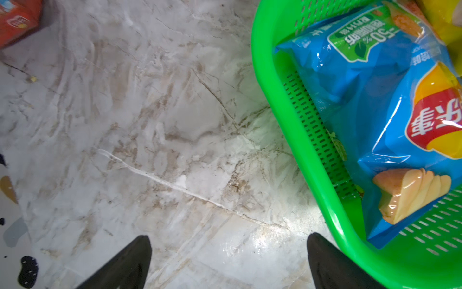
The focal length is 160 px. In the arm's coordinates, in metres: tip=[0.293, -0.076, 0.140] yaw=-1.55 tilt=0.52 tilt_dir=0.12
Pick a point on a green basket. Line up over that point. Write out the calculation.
Green basket: at (419, 261)
Spot straight below the gripper: (234, 192)
Offset right in the picture ≈ 0.157 m
Offset up in the picture ≈ -0.037 m
Picture right, in the arm's axes = (cos(yaw), sin(yaw)) = (cos(-1.55), sin(-1.55)) = (0.021, -1.000)
Picture up, in the arm's axes = (-sin(yaw), cos(yaw)) = (1.000, 0.021)
Move = offset right × picture right + offset up × picture up = 0.157 × (0.021, -1.000) + (-0.037) × (1.000, 0.021) = (-0.034, -0.158) m
New position = tip + move = (0.293, -0.076) + (-0.034, -0.158) = (0.259, -0.234) m
Length of the move = √((-0.034)² + (-0.158)²) = 0.162 m
Lined up to begin with (within 0.02 m)? 0.162 ≥ 0.02, so no
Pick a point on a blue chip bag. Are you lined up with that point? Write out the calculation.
Blue chip bag: at (373, 61)
Spot straight below the gripper: (234, 192)
Offset right in the picture ≈ 0.114 m
Offset up in the picture ≈ 0.116 m
Picture right, in the arm's axes = (cos(yaw), sin(yaw)) = (cos(-1.55), sin(-1.55)) = (0.021, -1.000)
Picture up, in the arm's axes = (-sin(yaw), cos(yaw)) = (1.000, 0.021)
Move = offset right × picture right + offset up × picture up = 0.114 × (0.021, -1.000) + 0.116 × (1.000, 0.021) = (0.118, -0.112) m
New position = tip + move = (0.293, -0.076) + (0.118, -0.112) = (0.411, -0.188) m
Length of the move = √(0.118² + (-0.112)²) = 0.163 m
Lined up (within 0.02 m)? 0.163 ≥ 0.02, so no
